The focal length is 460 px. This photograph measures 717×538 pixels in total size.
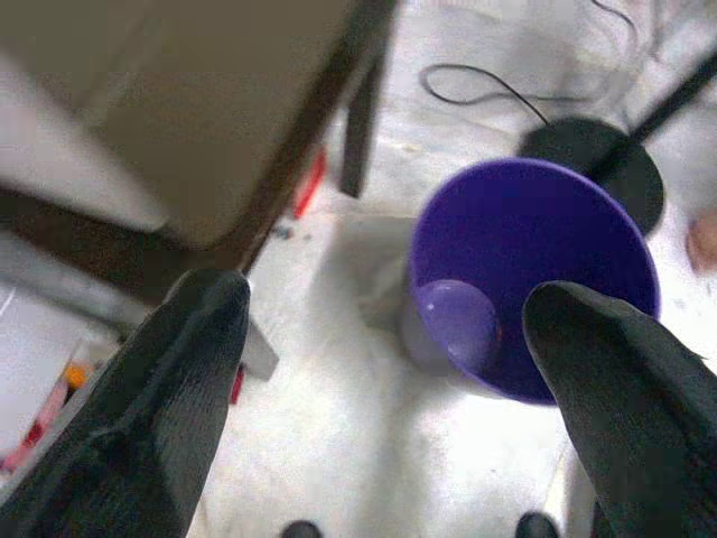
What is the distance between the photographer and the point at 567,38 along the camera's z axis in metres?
1.008

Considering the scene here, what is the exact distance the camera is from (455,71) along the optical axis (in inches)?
37.28

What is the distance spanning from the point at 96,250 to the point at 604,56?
1101 mm

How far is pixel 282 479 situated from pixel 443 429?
256mm

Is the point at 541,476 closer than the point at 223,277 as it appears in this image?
No

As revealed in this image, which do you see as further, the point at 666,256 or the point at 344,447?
the point at 666,256

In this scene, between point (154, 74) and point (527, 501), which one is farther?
point (527, 501)

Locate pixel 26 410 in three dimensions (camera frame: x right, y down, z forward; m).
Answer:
(-0.373, 0.160, 0.508)

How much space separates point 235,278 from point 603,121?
3.351 ft

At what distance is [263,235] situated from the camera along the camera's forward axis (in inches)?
13.31

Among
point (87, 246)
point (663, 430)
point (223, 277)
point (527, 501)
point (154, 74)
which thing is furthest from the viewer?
point (527, 501)

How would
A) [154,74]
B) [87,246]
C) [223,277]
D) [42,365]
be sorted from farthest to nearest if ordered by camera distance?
1. [42,365]
2. [87,246]
3. [154,74]
4. [223,277]

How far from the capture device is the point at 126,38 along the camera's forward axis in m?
0.118

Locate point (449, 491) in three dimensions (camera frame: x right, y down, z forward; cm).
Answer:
(13.7, 34.0, 69.0)

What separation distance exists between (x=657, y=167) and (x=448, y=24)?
0.534 meters

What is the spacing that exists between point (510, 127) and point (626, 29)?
1.383 ft

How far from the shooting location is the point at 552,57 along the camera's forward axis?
986 mm

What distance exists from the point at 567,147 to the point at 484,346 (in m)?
0.440

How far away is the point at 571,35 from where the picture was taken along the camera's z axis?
39.88 inches

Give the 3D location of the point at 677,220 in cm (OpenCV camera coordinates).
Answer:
(63.3, -9.6, 90.1)

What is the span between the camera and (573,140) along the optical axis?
0.895 metres

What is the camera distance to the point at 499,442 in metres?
0.721

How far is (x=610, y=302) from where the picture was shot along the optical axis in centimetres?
8.4
